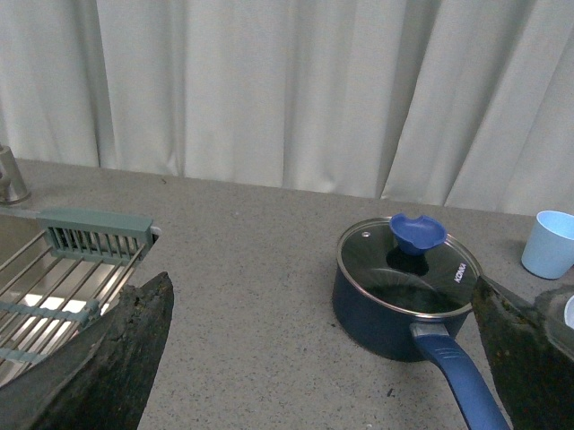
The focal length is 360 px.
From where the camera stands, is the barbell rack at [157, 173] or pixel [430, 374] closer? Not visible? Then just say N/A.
N/A

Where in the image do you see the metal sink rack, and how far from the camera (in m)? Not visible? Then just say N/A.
[54, 279], 0.572 m

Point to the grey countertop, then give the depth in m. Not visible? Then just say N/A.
[243, 268], 0.517 m

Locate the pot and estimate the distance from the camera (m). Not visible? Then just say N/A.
[387, 318], 0.365 m

